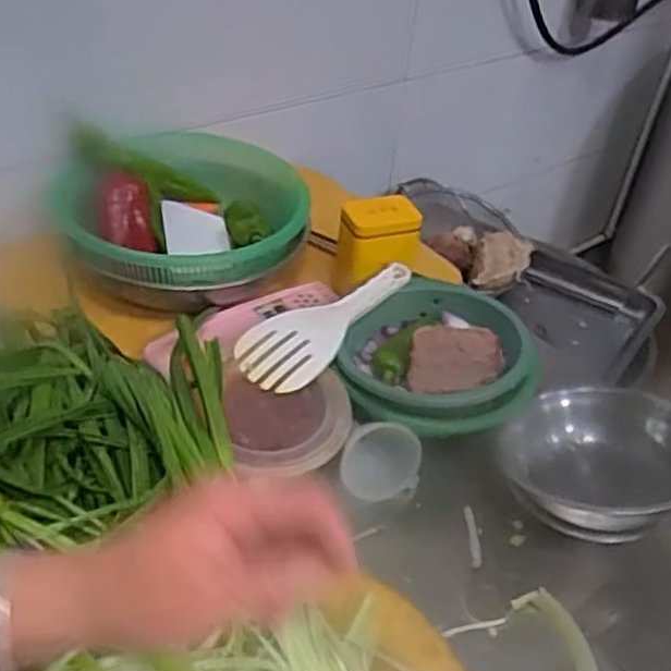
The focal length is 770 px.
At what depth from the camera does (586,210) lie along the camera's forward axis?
2.01 meters

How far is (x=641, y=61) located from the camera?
69.28 inches

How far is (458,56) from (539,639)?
105.5cm

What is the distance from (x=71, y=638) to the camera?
31.2cm

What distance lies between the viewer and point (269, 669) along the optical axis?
510 millimetres

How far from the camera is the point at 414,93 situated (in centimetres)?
137.3

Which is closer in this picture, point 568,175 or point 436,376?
point 436,376

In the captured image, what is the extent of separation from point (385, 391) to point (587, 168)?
134.7 cm

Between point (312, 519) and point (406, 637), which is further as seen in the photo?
point (406, 637)

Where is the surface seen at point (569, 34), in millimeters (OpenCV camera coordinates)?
(472, -608, 1544)

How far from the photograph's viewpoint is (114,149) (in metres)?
0.98

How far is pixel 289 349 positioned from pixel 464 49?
85.5cm

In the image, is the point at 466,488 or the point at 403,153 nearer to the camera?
the point at 466,488

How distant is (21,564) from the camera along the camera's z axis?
0.33 metres

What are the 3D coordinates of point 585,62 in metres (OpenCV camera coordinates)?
(0.536, -0.586, 1.643)

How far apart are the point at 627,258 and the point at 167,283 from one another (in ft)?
4.61

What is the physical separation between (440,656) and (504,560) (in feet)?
0.54

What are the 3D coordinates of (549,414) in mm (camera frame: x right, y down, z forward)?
(233, 86, 837)

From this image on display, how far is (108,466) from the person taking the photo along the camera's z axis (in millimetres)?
646

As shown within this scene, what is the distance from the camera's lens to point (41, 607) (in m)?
0.31

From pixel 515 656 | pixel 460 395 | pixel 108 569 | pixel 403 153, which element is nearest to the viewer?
pixel 108 569

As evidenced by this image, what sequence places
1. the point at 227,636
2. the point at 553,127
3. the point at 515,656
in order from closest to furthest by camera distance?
the point at 227,636, the point at 515,656, the point at 553,127

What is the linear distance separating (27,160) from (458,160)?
35.20 inches
